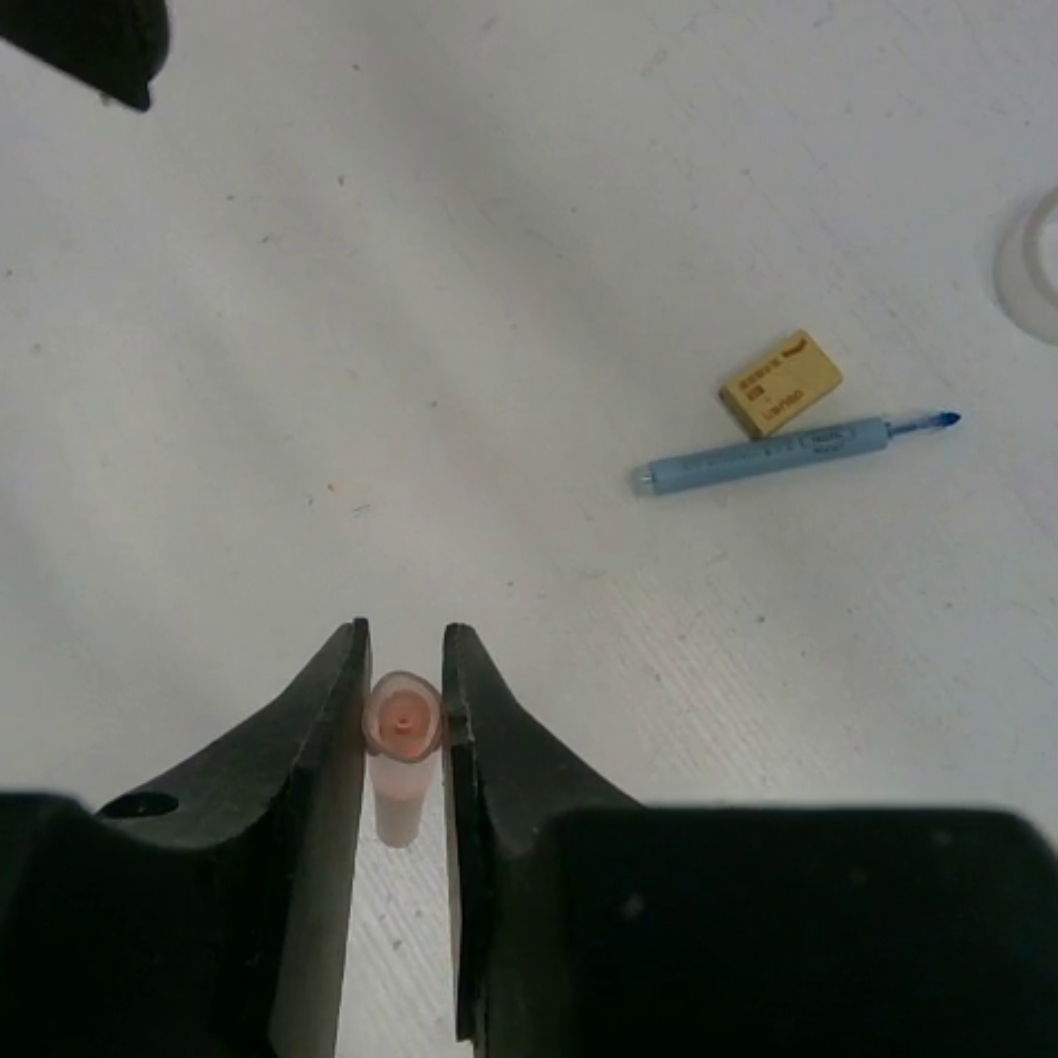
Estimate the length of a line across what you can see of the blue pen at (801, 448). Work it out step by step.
True size ≈ 10.5 cm
Edge pixels: (634, 483), (957, 417)
Apparent size = sqrt((957 - 634)^2 + (483 - 417)^2) = 330 px
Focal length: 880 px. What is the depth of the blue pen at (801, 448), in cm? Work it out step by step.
Distance = focal length * true size / apparent size = 880 * 10.5 / 330 = 28.0 cm
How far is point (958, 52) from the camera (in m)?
0.30
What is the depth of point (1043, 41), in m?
0.30
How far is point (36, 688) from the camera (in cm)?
31.1
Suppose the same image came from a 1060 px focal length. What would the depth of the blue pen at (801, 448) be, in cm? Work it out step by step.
Distance = focal length * true size / apparent size = 1060 * 10.5 / 330 = 33.7 cm
